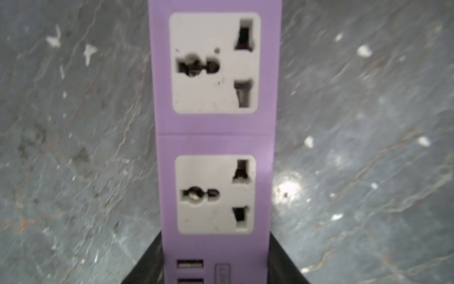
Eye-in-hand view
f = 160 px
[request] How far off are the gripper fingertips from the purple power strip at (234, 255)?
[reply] Roughly 0.028 meters.
